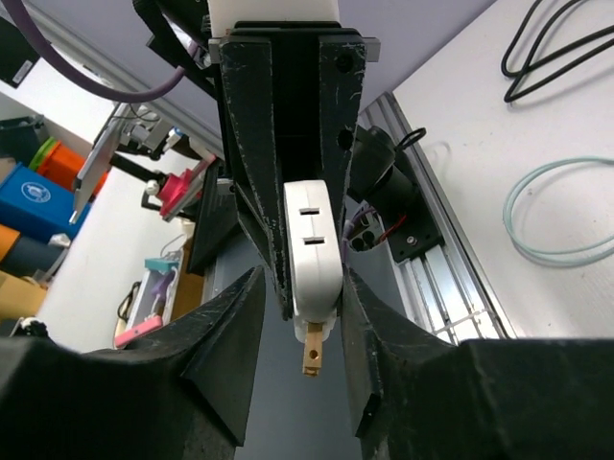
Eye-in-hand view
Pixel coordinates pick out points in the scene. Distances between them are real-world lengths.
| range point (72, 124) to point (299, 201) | 2.94 m |
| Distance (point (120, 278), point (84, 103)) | 1.55 m |
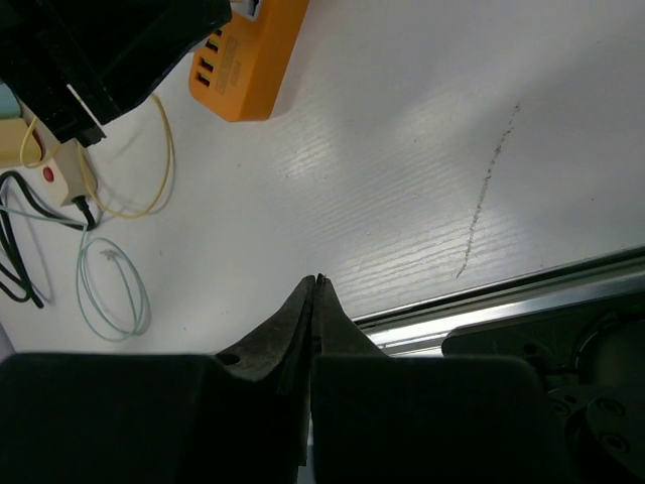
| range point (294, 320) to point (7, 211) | 0.62 m |
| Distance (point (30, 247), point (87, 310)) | 0.13 m |
